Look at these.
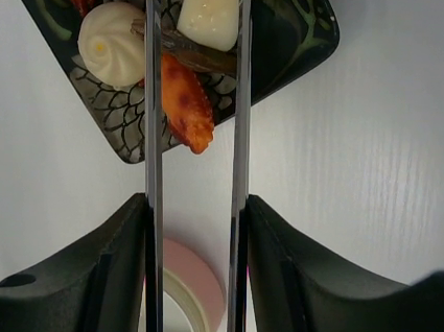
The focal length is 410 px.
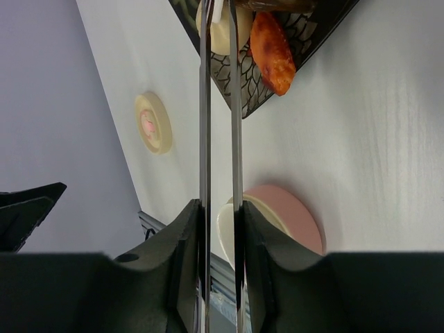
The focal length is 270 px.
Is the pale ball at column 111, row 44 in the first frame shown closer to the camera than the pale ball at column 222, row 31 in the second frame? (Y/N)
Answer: N
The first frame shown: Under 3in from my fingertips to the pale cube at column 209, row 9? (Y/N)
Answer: N
